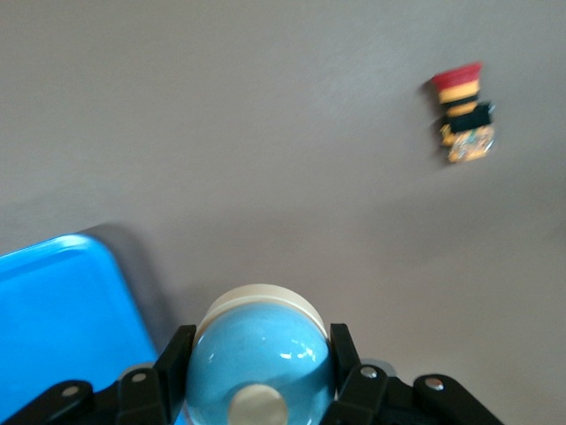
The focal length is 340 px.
Say the depth of point (503, 381). In mm, please. No need to be exact.
=> Close to 357 millimetres.
Not the pixel distance, the real one: how far is the blue bell located at (258, 367) from point (29, 362)? In mm, please. No need to be exact.
=> About 352 millimetres apart.
Depth estimate for the blue bell located at (258, 367), please. In mm, please. No need to be exact.
=> I'd estimate 114 millimetres.
camera to point (201, 232) distance pls
In mm, please. No need to be exact.
=> Approximately 327 millimetres.
What is the depth value of the red-and-yellow push button located at (461, 114)? In mm, please. No need to be exact.
=> 289 millimetres.
From the viewpoint of this shot, is point (337, 219) under 240 millimetres away?
=> no
how far is the red-and-yellow push button located at (461, 114) from point (201, 232) in real life
In mm, please. No need to be exact.
=> That's roughly 255 millimetres.
How much distance separates the camera from point (215, 49)? In mm, please. No need to be exact.
=> 301 millimetres, roughly.
